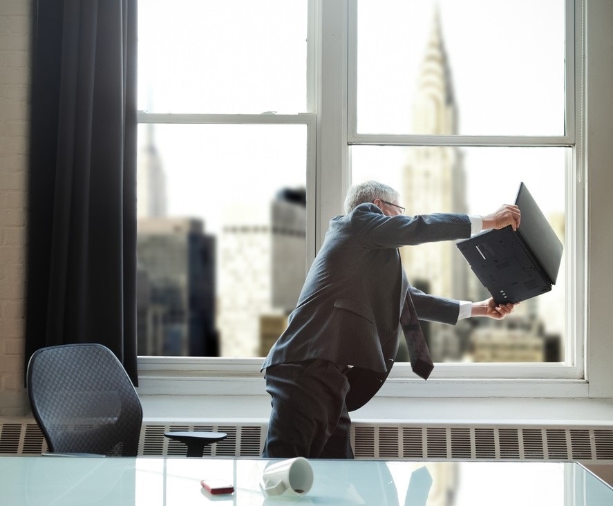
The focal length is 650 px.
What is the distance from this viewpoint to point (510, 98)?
3.09 meters

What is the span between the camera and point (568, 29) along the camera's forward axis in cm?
308

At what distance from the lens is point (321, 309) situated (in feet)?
7.36

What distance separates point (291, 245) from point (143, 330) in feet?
2.65

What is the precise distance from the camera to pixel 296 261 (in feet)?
10.2

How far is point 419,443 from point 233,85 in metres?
1.84

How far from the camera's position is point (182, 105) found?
3.12 m

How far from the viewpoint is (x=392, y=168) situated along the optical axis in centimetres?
309

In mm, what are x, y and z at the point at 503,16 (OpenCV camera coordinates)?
(944, -1131, 3107)

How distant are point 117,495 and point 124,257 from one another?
5.21 ft

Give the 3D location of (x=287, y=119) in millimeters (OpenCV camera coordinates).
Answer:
(-88, -633, 3072)

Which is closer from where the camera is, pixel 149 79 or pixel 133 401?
pixel 133 401

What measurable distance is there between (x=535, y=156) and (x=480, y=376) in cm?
107

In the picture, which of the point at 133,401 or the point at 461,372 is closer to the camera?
the point at 133,401

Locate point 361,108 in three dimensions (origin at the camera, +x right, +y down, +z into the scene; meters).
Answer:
(0.26, -0.69, 3.09)

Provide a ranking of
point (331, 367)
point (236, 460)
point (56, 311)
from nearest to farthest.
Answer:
point (236, 460), point (331, 367), point (56, 311)

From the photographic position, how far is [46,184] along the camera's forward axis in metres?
2.82

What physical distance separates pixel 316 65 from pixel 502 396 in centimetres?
178

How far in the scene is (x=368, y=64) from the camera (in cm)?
311

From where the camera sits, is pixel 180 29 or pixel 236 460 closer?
pixel 236 460

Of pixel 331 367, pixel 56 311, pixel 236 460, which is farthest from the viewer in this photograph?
pixel 56 311

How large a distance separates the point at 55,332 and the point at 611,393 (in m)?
2.49

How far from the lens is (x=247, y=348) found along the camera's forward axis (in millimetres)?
3119
